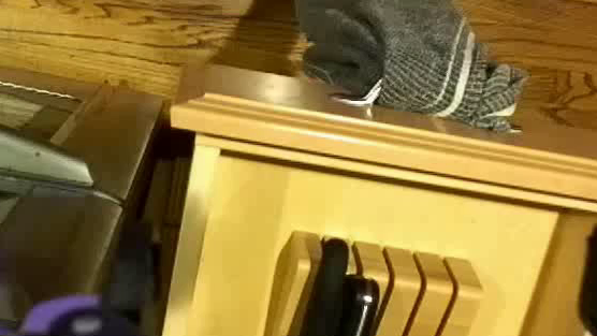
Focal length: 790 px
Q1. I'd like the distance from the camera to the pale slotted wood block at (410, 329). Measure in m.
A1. approx. 0.565 metres

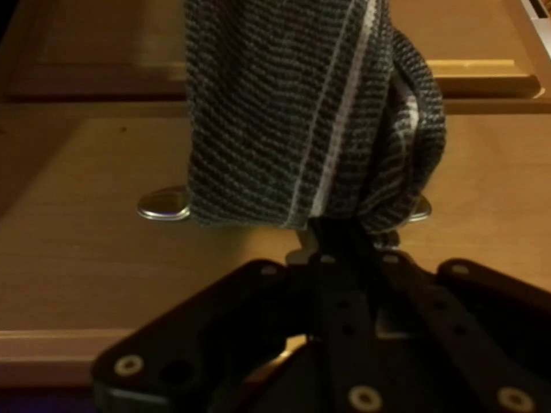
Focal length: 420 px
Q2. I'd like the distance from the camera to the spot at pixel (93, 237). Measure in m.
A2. approx. 0.188 metres

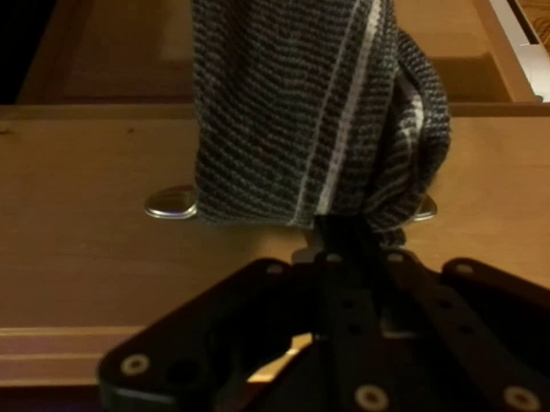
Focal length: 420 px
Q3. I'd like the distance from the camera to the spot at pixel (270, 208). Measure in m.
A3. approx. 0.159 metres

